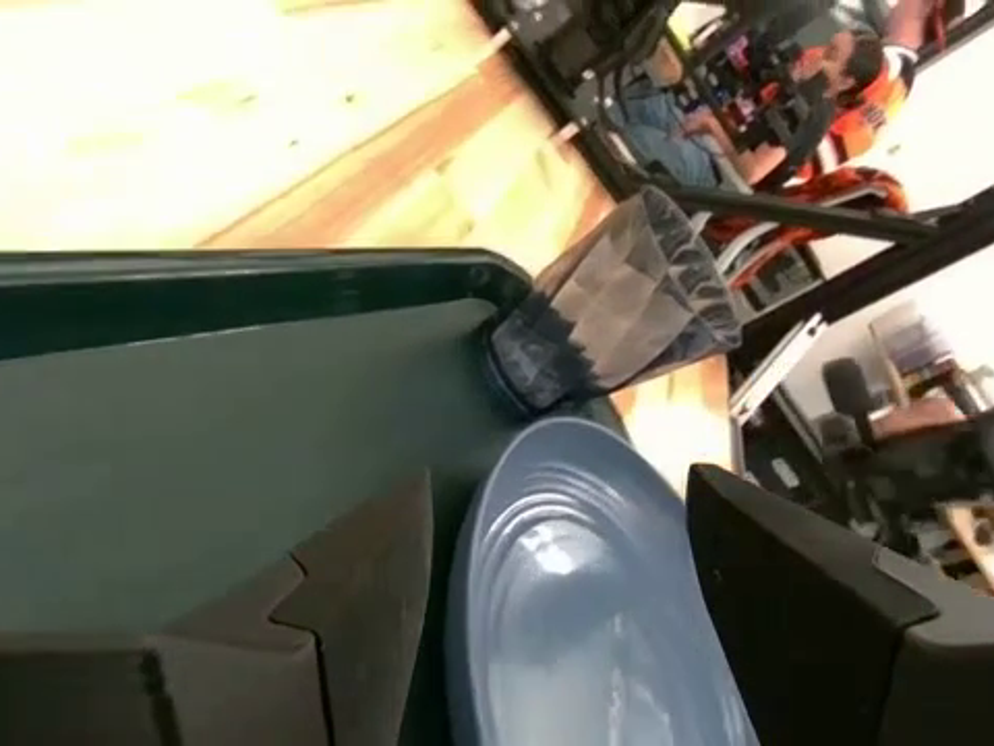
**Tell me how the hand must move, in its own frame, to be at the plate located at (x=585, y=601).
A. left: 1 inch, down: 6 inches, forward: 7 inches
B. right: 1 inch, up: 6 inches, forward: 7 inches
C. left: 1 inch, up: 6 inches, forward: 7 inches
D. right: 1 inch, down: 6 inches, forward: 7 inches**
D

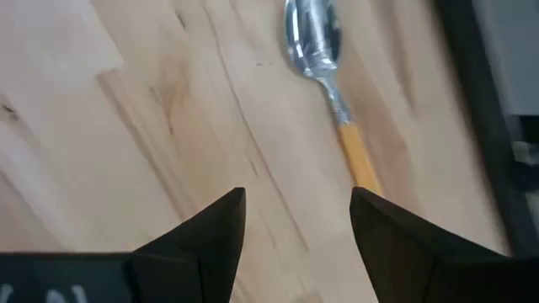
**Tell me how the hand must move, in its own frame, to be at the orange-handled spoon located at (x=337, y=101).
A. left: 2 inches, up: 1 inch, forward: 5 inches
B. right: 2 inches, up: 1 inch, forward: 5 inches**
B

